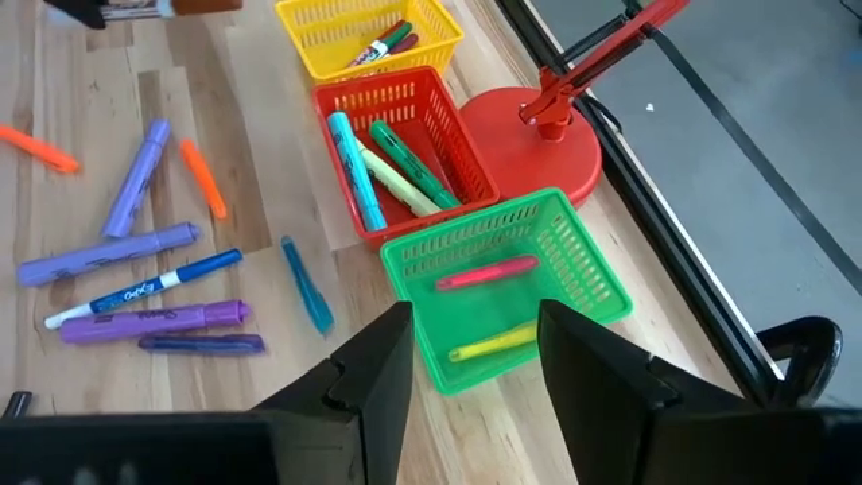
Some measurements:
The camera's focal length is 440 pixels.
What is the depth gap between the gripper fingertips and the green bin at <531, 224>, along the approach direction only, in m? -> 0.26 m
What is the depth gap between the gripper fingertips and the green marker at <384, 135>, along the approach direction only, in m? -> 0.31 m
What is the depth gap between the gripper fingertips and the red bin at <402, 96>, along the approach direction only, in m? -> 0.33 m
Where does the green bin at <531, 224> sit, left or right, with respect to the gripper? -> right
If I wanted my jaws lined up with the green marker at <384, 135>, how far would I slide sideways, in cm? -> left by 6 cm
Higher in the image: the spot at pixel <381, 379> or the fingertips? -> the fingertips
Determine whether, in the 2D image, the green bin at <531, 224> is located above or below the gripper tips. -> above
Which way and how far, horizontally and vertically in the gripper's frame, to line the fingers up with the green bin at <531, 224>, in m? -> right by 0.07 m and down by 0.06 m
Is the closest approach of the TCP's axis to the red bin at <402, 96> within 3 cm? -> nope
